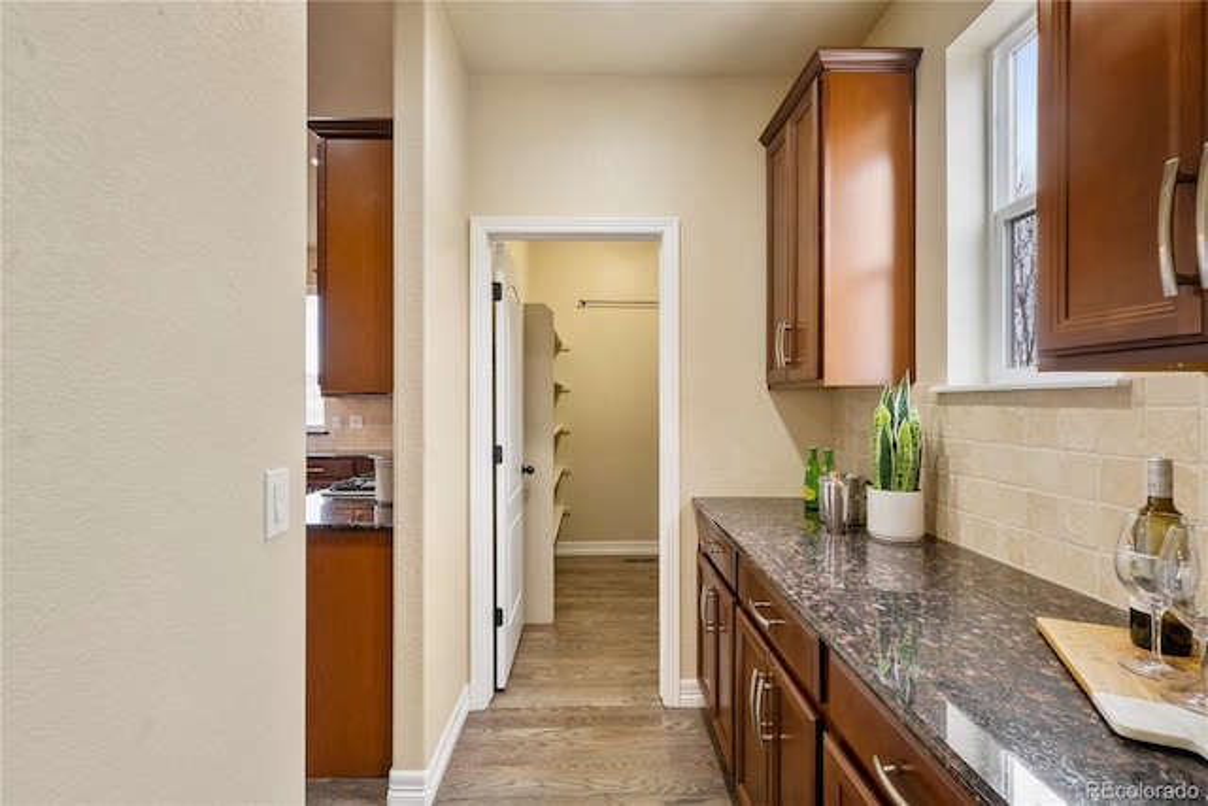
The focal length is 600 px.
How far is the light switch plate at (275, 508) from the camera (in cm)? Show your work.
Edge pixels: (276, 468), (276, 536)
Physical size ≈ 11.7 cm
Size in pixels = 536 - 468 = 68 px
Depth = focal length * physical size / size in pixels = 600 * 11.7 / 68 = 103.2 cm
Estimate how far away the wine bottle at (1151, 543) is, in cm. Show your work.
Edge pixels: (1150, 459), (1164, 654)
Physical size ≈ 30.5 cm
Size in pixels = sqrt((1164 - 1150)^2 + (654 - 459)^2) = 196 px
Depth = focal length * physical size / size in pixels = 600 * 30.5 / 196 = 93.4 cm
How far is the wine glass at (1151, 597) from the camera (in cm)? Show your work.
Edge pixels: (1148, 515), (1153, 679)
Physical size ≈ 25.3 cm
Size in pixels = sqrt((1153 - 1148)^2 + (679 - 515)^2) = 164 px
Depth = focal length * physical size / size in pixels = 600 * 25.3 / 164 = 92.6 cm
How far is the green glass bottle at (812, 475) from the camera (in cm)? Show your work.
Edge pixels: (814, 446), (809, 513)
Physical size ≈ 25.7 cm
Size in pixels = sqrt((814 - 809)^2 + (513 - 446)^2) = 67 px
Depth = focal length * physical size / size in pixels = 600 * 25.7 / 67 = 230.1 cm
